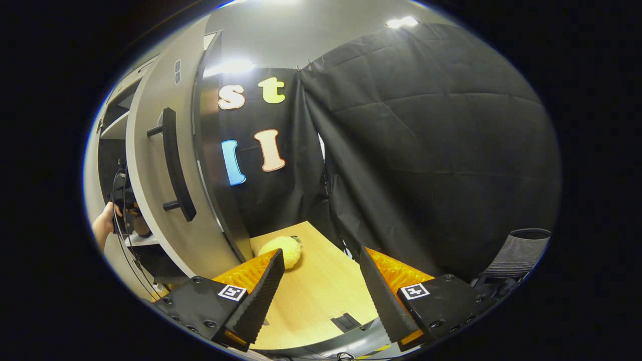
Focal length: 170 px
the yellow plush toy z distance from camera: 55.1 centimetres
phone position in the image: not in view
